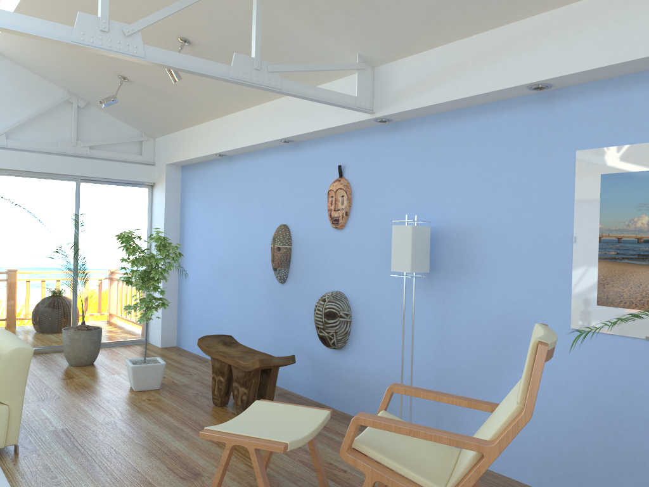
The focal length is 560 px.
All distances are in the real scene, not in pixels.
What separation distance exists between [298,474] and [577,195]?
2166mm

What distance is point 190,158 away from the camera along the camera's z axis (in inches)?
244

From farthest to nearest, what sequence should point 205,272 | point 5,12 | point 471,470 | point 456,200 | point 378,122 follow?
point 205,272, point 378,122, point 456,200, point 5,12, point 471,470

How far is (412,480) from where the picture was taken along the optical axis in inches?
91.7

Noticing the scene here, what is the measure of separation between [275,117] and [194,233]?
7.21 feet

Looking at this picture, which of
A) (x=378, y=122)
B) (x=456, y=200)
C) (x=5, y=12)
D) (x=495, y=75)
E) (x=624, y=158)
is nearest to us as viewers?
(x=5, y=12)

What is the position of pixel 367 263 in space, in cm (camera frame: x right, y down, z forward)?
(33, 15, 421)

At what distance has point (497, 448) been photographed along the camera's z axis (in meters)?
2.14

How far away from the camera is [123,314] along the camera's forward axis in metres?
6.88

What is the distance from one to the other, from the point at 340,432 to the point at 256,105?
2.93 m

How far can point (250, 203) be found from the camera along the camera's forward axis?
5574mm

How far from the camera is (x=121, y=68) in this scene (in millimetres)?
5311

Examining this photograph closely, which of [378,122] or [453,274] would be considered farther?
[378,122]

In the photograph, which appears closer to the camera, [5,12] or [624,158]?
[5,12]

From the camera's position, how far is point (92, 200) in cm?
663

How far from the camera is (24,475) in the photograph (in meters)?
3.08

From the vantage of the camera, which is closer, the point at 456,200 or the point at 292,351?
the point at 456,200

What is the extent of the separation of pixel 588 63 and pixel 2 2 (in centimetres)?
529

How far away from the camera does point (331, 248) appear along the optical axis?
4.56 meters

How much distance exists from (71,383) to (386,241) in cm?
312

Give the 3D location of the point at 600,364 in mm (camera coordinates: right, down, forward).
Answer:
(1400, 615, 2850)

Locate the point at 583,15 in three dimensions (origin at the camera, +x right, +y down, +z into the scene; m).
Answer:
(1.27, -1.12, 2.75)

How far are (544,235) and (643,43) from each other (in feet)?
3.46
